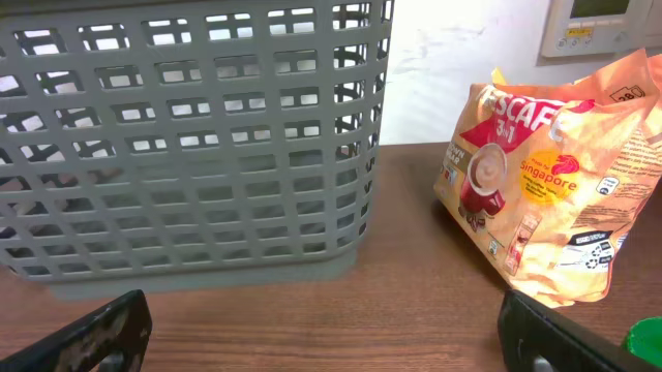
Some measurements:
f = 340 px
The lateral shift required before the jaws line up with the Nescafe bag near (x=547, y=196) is 7 inches to the right.
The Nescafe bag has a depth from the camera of 10 inches.
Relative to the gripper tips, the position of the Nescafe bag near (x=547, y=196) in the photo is higher.
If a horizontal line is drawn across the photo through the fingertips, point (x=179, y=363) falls below it.
